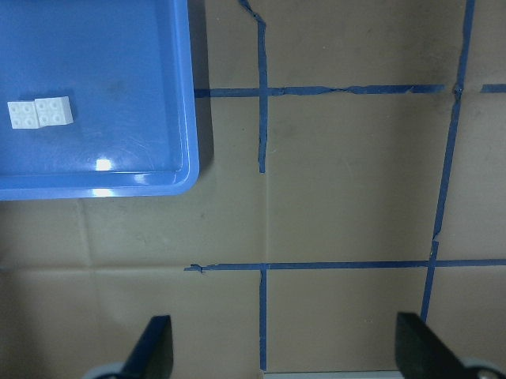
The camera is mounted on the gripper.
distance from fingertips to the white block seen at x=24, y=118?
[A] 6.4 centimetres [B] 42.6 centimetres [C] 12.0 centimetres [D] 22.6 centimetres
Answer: B
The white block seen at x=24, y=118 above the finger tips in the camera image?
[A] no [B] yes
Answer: B
